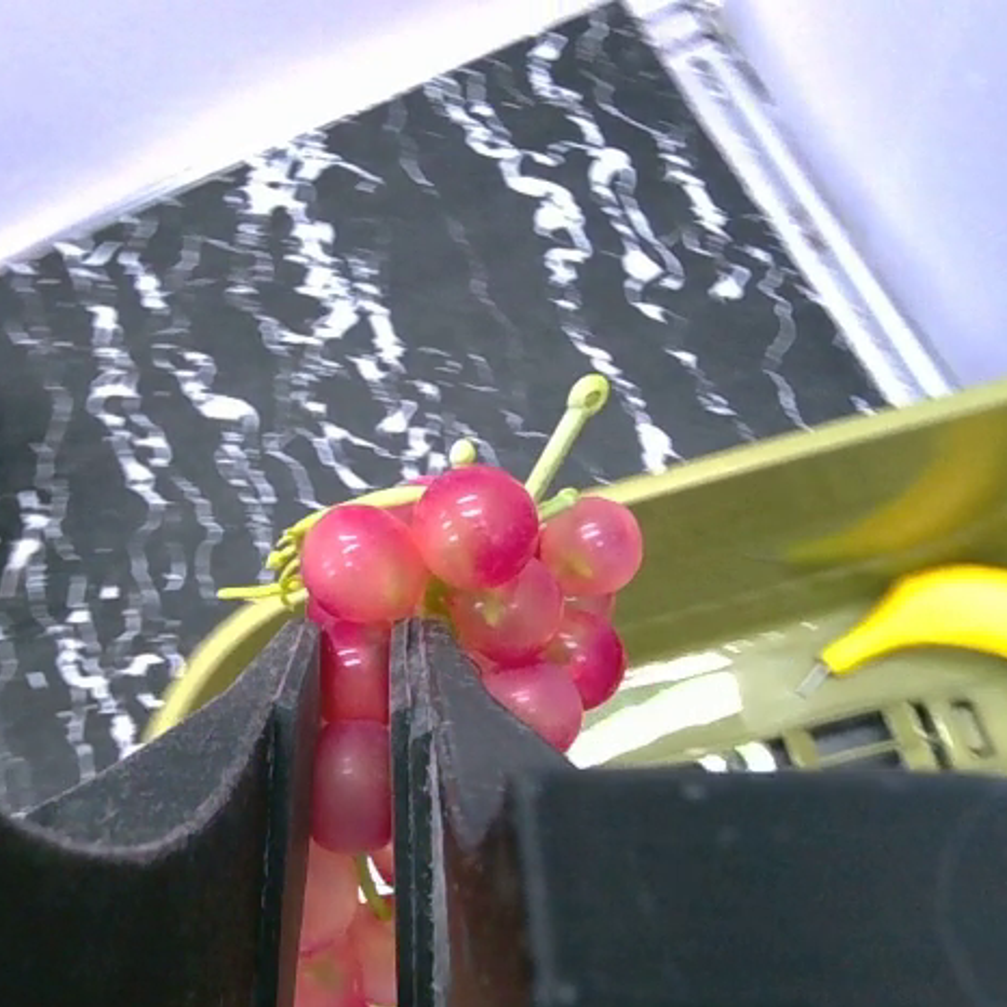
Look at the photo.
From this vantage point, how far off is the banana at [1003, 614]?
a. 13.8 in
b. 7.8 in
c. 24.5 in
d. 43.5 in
a
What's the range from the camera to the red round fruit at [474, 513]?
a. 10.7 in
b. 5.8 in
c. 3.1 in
b
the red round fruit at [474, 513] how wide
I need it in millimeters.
20 mm
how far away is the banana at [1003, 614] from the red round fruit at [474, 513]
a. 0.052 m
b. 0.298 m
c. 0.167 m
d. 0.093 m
b
